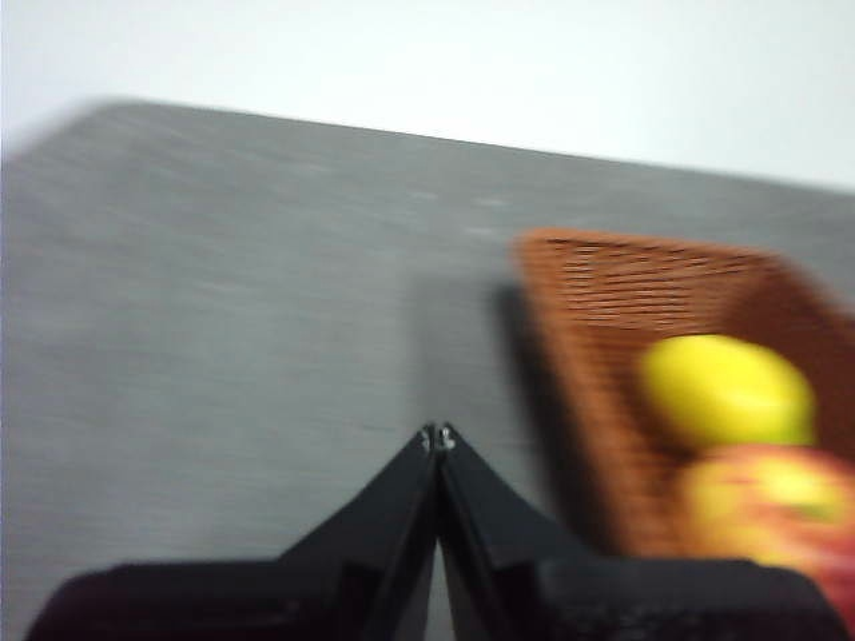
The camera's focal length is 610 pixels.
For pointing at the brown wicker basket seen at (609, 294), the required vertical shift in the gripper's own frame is down.
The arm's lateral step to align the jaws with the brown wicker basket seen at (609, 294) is 4.4 in to the right.
